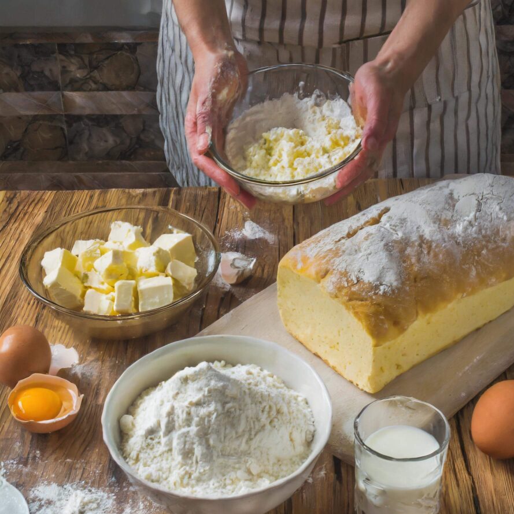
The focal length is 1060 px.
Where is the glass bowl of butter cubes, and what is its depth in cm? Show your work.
Position in the image: (121, 268)
Edge pixels: (21, 277), (218, 259)
Apparent size = √((218 - 21)² + (277 - 259)²) = 198 px
True size ≈ 17.6 cm
Distance = focal length × true size / apparent size = 1060 × 17.6 / 198 = 94.2 cm
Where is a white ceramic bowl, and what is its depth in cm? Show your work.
Position in the image: (230, 354)
Edge pixels: (104, 410), (329, 429)
Apparent size = √((329 - 104)² + (429 - 410)²) = 226 px
True size ≈ 17.4 cm
Distance = focal length × true size / apparent size = 1060 × 17.4 / 226 = 81.6 cm
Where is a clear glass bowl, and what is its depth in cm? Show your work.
Position in the image: (100, 230)
Edge pixels: (19, 272), (219, 257)
Apparent size = √((219 - 19)² + (272 - 257)²) = 201 px
True size ≈ 18.4 cm
Distance = focal length × true size / apparent size = 1060 × 18.4 / 201 = 97.0 cm
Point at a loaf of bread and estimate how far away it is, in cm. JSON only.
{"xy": [422, 273], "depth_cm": 90.3}
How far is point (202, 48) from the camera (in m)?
1.022
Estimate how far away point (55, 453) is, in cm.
84.3
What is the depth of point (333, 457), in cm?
84.6
